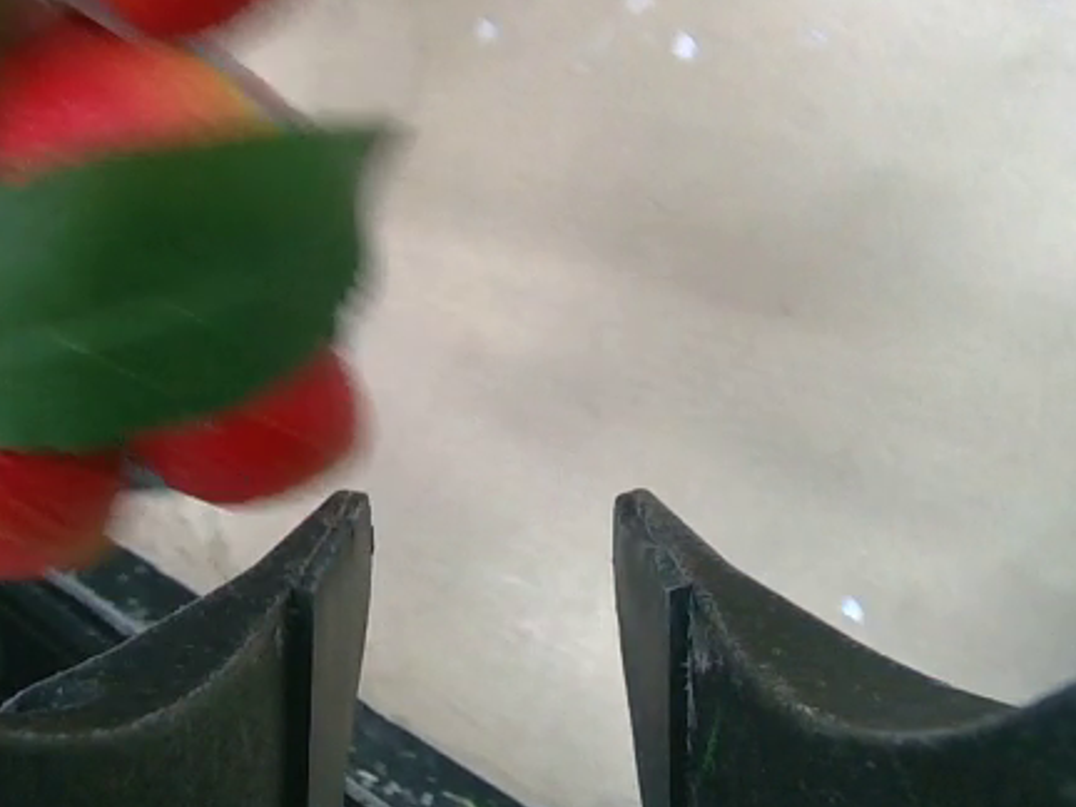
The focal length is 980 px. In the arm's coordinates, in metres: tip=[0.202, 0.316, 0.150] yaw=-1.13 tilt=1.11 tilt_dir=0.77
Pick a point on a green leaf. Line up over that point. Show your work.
Green leaf: pixel (98, 302)
Where the gripper would land: (770, 516)
Gap right in the image ≈ -0.012 m
Gap up in the image ≈ 0.022 m
Image right, in the arm's axes = (cos(yaw), sin(yaw)) = (cos(-1.13), sin(-1.13)) = (0.427, -0.904)
Image up, in the arm's axes = (-sin(yaw), cos(yaw)) = (0.904, 0.427)
Move = gap right × image right + gap up × image up = -0.012 × (0.427, -0.904) + 0.022 × (0.904, 0.427) = (0.015, 0.020) m
New position = tip + move = (0.202, 0.316) + (0.015, 0.020) = (0.217, 0.336) m
Distance to move = √(0.015² + 0.020²) = 0.025 m
Already lined up (within 0.02 m)? 0.025 ≥ 0.02, so no
